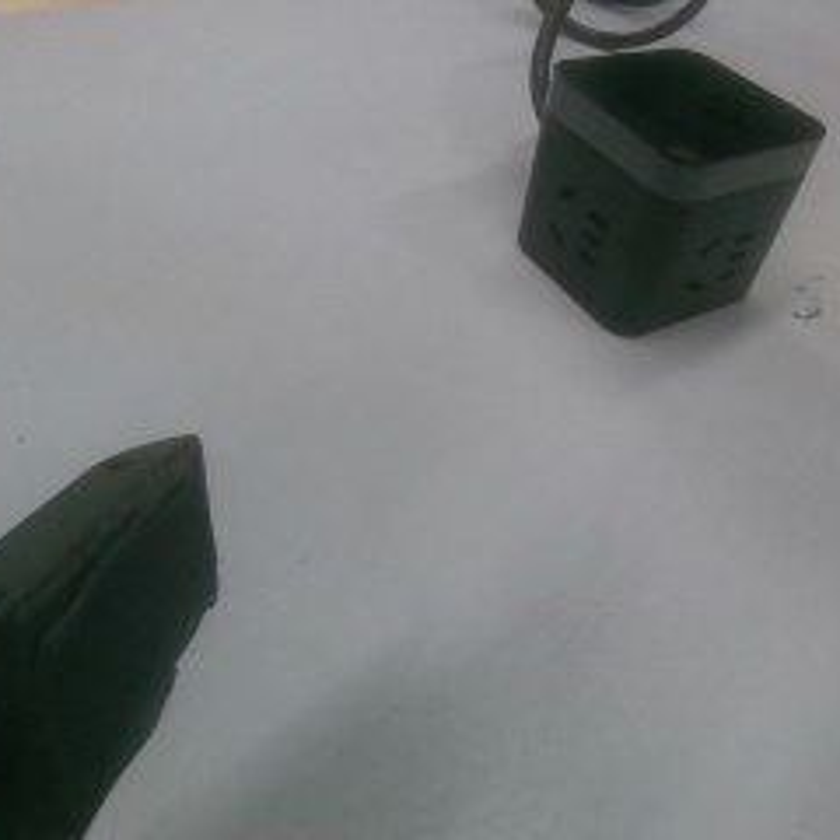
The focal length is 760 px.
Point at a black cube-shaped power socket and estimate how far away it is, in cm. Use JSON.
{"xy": [677, 148], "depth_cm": 18.4}
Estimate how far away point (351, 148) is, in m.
0.277
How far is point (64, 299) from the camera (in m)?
0.201
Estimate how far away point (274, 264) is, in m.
0.223
